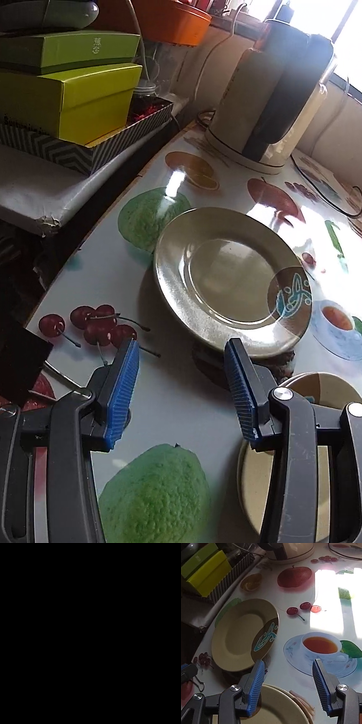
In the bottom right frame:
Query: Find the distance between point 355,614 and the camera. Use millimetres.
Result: Approximately 177 mm
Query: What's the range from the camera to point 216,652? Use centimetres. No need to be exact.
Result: Approximately 23 cm
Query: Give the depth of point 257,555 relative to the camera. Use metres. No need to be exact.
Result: Approximately 0.43 m
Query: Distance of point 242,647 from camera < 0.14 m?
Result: No
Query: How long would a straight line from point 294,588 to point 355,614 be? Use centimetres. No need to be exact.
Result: Approximately 14 cm
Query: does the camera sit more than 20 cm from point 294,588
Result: Yes
